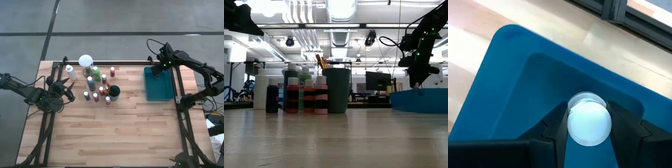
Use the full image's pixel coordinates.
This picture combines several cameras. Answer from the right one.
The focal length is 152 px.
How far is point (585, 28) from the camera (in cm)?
19.2
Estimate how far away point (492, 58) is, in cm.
14.2
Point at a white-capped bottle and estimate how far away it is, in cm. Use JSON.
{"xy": [589, 123], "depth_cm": 9.0}
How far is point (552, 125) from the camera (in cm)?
6.9
